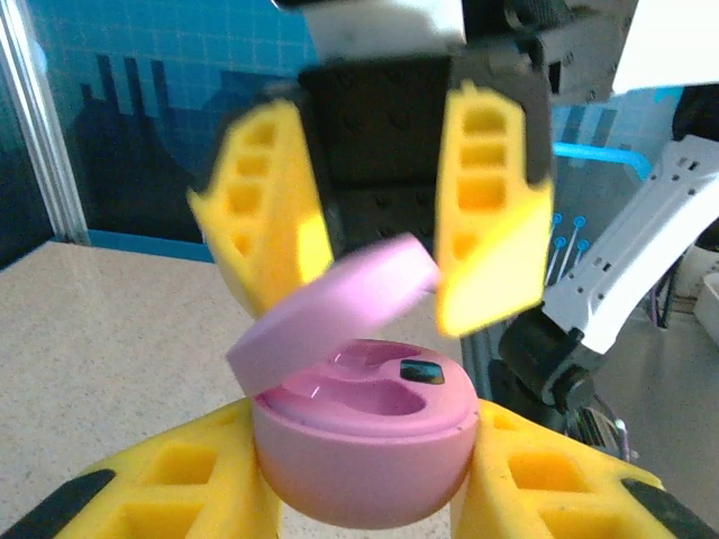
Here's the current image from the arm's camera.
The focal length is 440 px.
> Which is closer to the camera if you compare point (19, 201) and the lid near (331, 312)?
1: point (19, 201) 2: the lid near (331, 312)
2
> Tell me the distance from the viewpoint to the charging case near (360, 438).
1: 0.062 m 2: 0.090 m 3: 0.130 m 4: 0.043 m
1
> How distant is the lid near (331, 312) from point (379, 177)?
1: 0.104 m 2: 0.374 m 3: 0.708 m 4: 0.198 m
1
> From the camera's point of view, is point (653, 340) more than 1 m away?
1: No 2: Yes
1
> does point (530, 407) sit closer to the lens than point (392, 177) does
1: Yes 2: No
2
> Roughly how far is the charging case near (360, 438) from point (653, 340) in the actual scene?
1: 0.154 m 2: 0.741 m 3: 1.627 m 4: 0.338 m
2
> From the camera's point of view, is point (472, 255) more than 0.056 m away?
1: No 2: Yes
2
